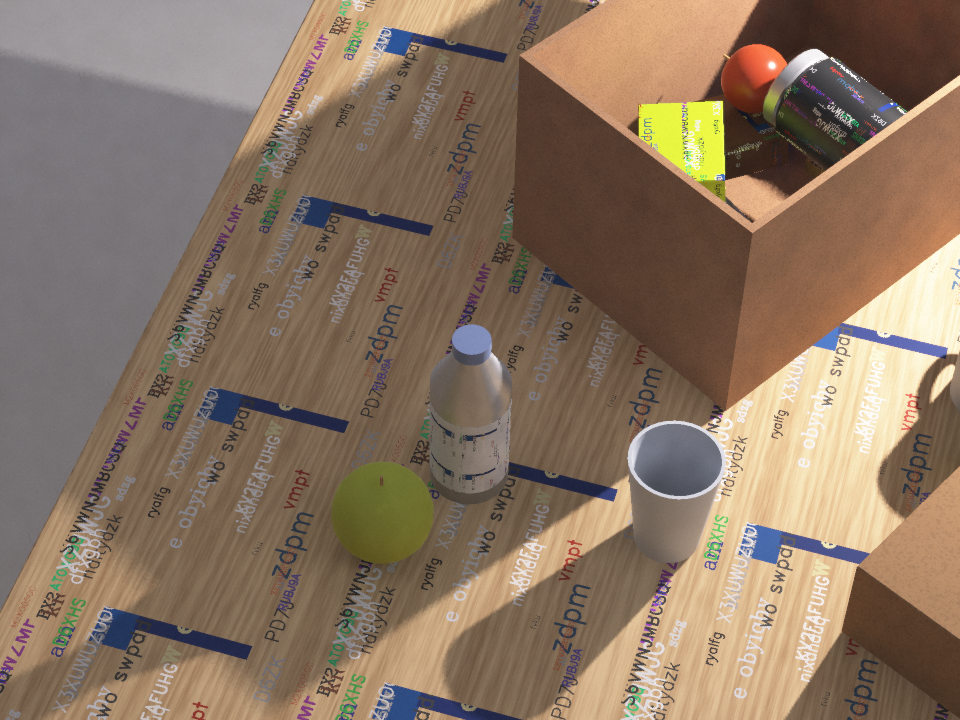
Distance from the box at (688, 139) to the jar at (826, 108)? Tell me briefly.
The distance of the jar at (826, 108) from the box at (688, 139) is about 0.4 ft.

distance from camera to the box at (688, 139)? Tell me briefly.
The distance between the lens and the box at (688, 139) is 6.8 ft.

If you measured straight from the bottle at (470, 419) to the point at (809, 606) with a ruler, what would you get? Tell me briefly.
Going straight from the bottle at (470, 419) to the point at (809, 606) covers 1.0 ft.

